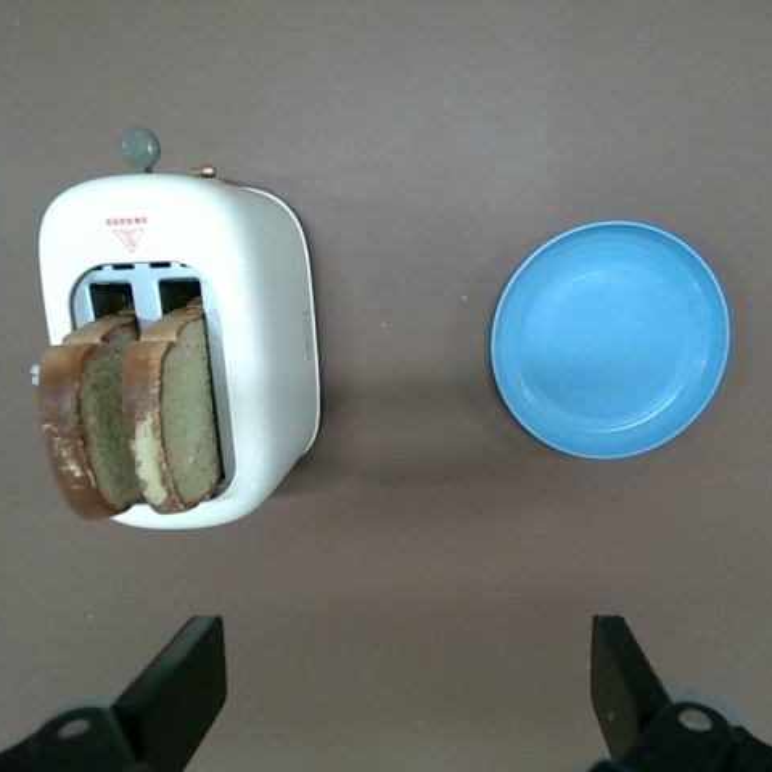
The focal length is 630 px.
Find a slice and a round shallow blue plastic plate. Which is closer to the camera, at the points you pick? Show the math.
Slice: pixel (81, 370), depth ≈ 31.4 cm
Round shallow blue plastic plate: pixel (610, 341), depth ≈ 53.2 cm
Comparison: 31.4 < 53.2
Closer to the camera: slice
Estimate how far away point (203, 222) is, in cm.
35.8
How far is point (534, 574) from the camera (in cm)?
58.5
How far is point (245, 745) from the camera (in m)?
0.626
